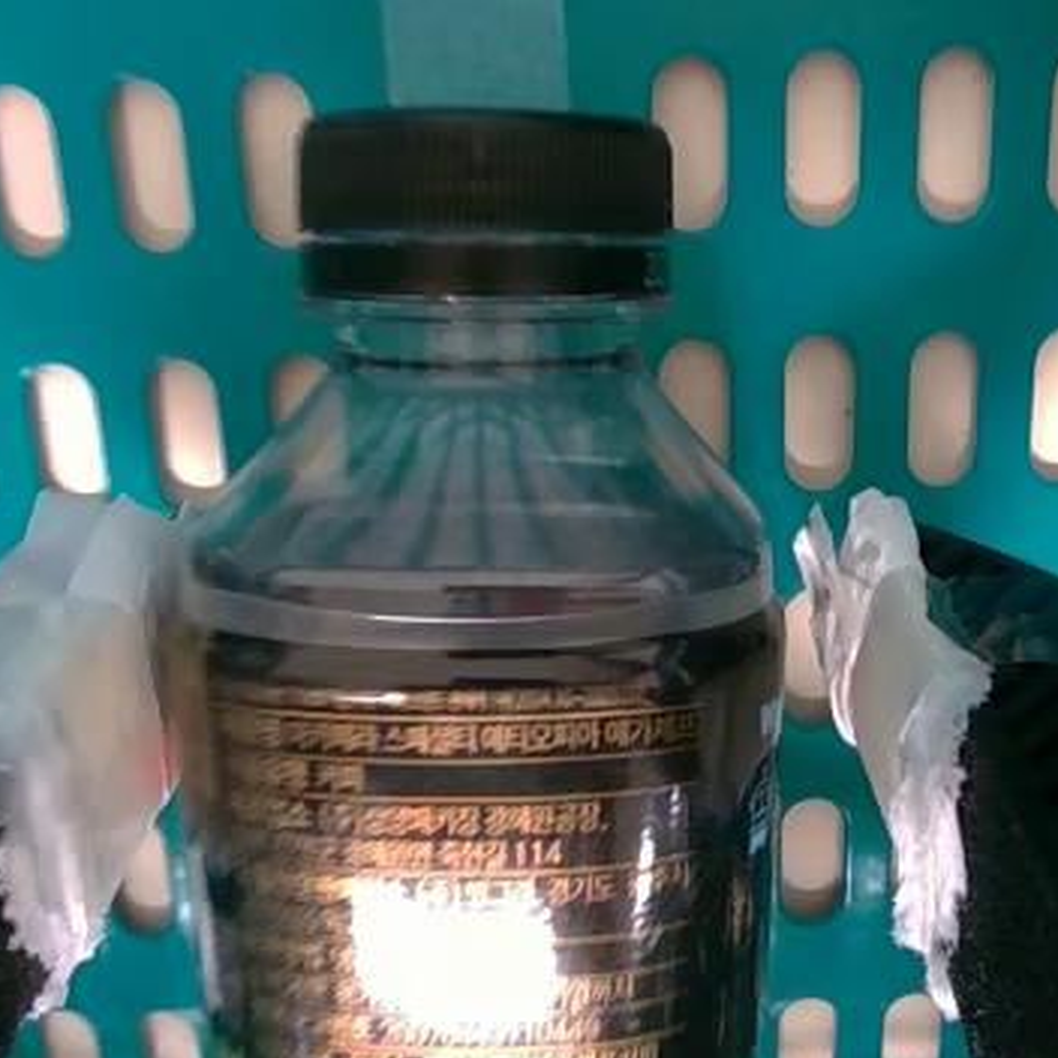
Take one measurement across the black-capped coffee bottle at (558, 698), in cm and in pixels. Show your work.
Physical span ≈ 5.4 cm
Edge pixels: (196, 698), (776, 698)
Span in the image = 776 − 196 = 580 px
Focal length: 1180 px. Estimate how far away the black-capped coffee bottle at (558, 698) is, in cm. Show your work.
Depth = focal length × physical span / span in the image = 1180 × 5.4 / 580 = 11.0 cm
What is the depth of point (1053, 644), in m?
0.102
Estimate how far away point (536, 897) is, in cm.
10.5
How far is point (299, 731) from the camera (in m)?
0.102
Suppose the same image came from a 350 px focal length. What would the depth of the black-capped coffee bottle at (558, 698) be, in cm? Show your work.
Depth = focal length × physical span / span in the image = 350 × 5.4 / 580 = 3.3 cm
